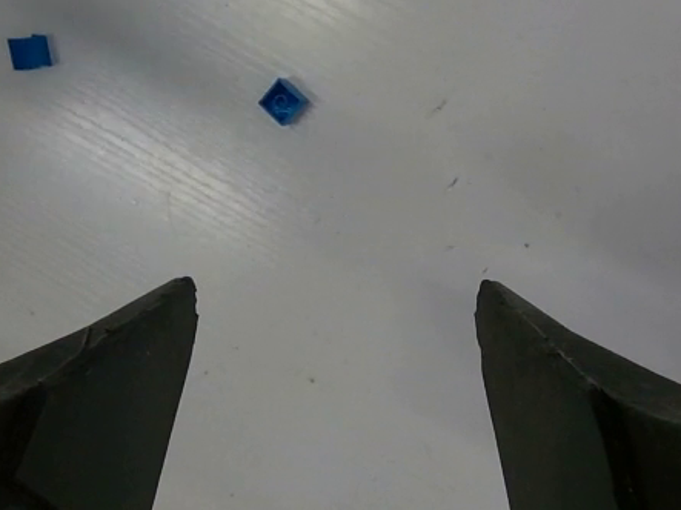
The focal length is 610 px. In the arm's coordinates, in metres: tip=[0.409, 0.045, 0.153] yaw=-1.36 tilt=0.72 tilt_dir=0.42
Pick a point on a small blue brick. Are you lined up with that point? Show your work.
Small blue brick: pixel (283, 102)
Where the gripper would land if lowered straight down: (401, 205)
Gap right in the image ≈ -0.055 m
Gap up in the image ≈ 0.048 m
Image right, in the arm's axes = (cos(yaw), sin(yaw)) = (cos(-1.36), sin(-1.36)) = (0.209, -0.978)
Image up, in the arm's axes = (-sin(yaw), cos(yaw)) = (0.978, 0.209)
Move = gap right · image right + gap up · image up = -0.055 · (0.209, -0.978) + 0.048 · (0.978, 0.209) = (0.035, 0.064) m
Goal = tip + move = (0.409, 0.045) + (0.035, 0.064) = (0.444, 0.109) m
Length of the move = √(0.035² + 0.064²) = 0.073 m
Lined up (within 0.02 m)? 0.073 ≥ 0.02, so no
